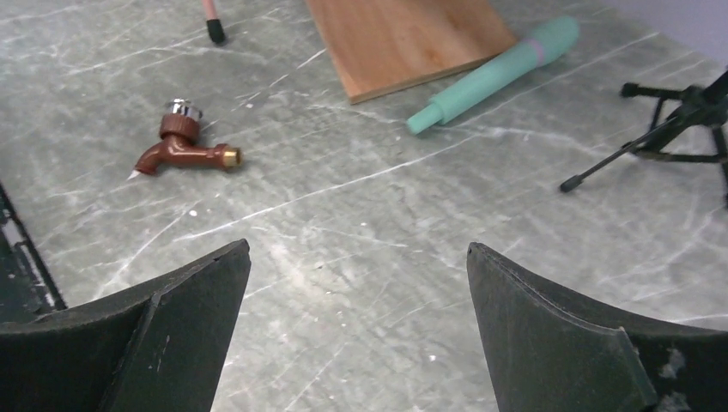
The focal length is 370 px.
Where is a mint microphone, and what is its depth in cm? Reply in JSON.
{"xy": [552, 38], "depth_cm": 41.7}
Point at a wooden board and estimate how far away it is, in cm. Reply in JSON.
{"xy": [400, 42], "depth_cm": 45.6}
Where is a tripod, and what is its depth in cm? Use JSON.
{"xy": [701, 111], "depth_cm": 30.7}
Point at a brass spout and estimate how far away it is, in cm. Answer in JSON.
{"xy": [175, 152], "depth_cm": 38.0}
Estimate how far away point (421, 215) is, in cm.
36.7
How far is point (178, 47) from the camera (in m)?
0.482
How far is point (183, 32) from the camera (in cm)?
49.4
